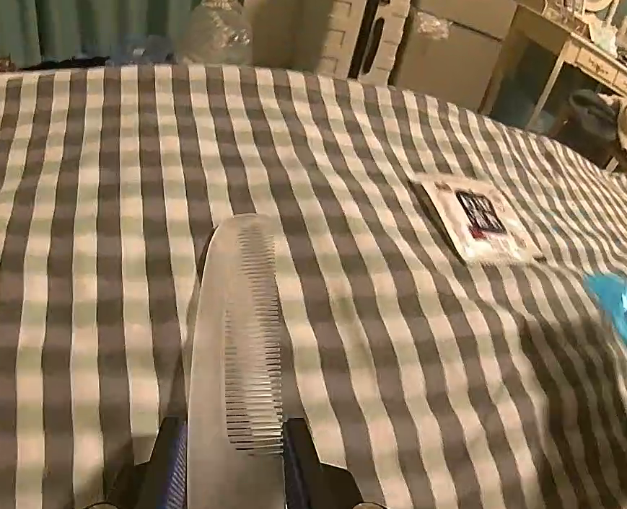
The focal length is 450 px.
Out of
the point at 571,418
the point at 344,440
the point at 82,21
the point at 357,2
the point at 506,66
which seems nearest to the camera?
the point at 344,440

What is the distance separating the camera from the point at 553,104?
153.1cm

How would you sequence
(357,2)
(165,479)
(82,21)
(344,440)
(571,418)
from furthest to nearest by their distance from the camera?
1. (82,21)
2. (357,2)
3. (571,418)
4. (344,440)
5. (165,479)

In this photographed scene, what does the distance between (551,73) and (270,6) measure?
3.628ft

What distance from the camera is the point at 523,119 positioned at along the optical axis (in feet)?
5.542

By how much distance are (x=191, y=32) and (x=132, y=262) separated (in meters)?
1.227

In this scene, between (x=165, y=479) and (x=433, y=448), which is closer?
(x=165, y=479)

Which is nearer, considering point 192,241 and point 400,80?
point 192,241

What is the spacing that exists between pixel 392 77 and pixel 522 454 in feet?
5.051

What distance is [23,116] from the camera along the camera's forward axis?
0.588ft

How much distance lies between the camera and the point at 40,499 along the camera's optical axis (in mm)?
86

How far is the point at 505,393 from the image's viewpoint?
14.8 centimetres

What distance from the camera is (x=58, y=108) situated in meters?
0.187

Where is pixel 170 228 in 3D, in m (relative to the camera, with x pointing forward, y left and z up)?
(0.157, 0.052, 0.010)

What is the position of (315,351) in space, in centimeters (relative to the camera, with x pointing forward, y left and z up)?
(13.9, -0.1, -3.1)

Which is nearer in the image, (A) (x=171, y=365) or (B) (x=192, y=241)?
(A) (x=171, y=365)

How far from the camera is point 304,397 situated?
127mm

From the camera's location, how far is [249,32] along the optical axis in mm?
1202

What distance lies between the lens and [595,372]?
171 millimetres

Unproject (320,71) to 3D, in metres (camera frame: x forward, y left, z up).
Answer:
(1.397, -0.043, 0.611)

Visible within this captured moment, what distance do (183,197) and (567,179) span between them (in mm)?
279

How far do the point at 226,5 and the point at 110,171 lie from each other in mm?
1184

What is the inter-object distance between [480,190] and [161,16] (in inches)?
67.12
